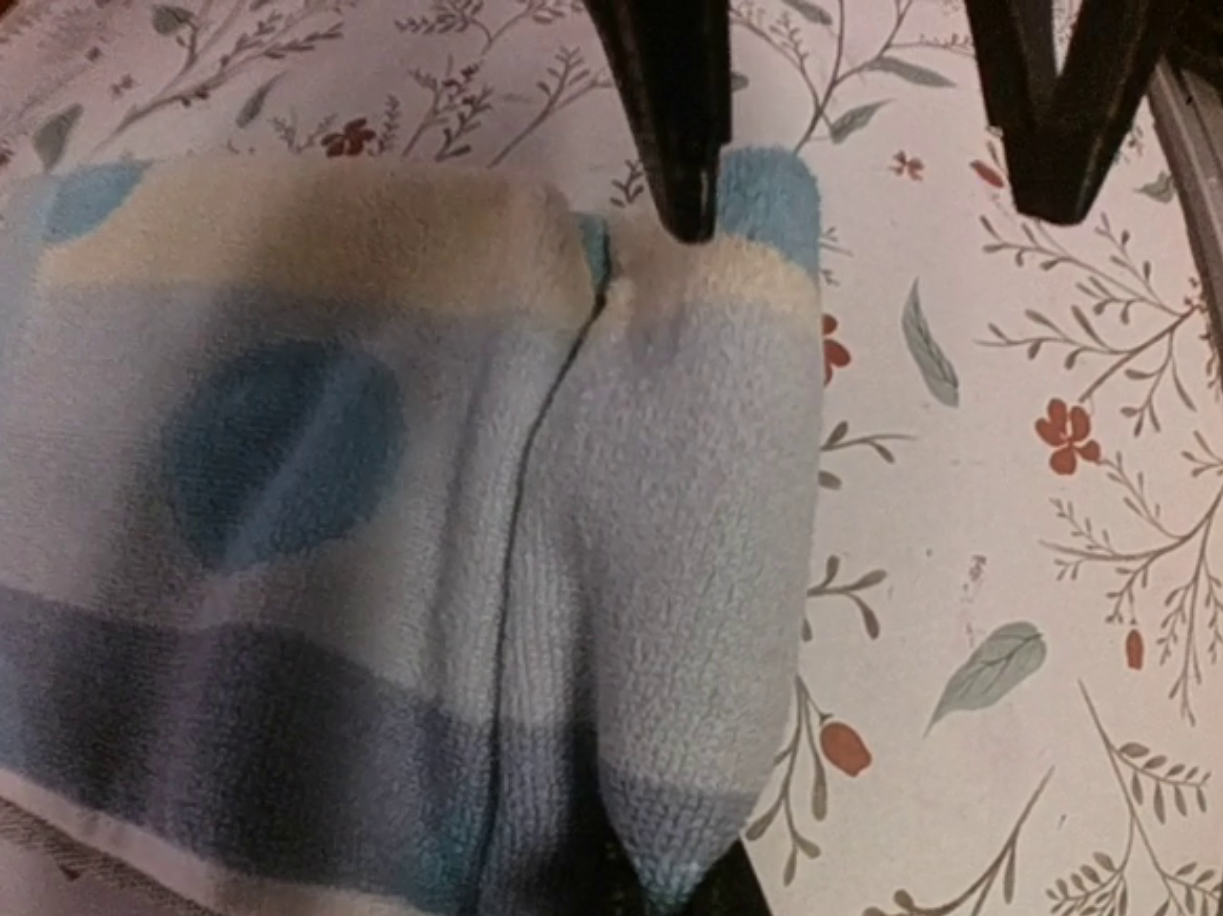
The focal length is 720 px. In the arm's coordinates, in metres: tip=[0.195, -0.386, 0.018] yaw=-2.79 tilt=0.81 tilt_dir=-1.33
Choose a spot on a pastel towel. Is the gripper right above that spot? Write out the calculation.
Pastel towel: at (408, 471)
Where the gripper would land: (669, 856)
Gap right in the picture ≈ -0.040 m
Gap up in the picture ≈ 0.055 m
Picture right, in the arm's axes = (cos(yaw), sin(yaw)) = (cos(-2.79), sin(-2.79)) = (-0.939, -0.344)
Picture up, in the arm's axes = (-sin(yaw), cos(yaw)) = (0.344, -0.939)
Move = gap right * picture right + gap up * picture up = -0.040 * (-0.939, -0.344) + 0.055 * (0.344, -0.939) = (0.056, -0.038) m
Target = tip + move = (0.195, -0.386) + (0.056, -0.038) = (0.251, -0.424) m
Distance to move = sqrt(0.056^2 + (-0.038)^2) = 0.068 m
Lined up (within 0.02 m)? 0.068 >= 0.02, so no
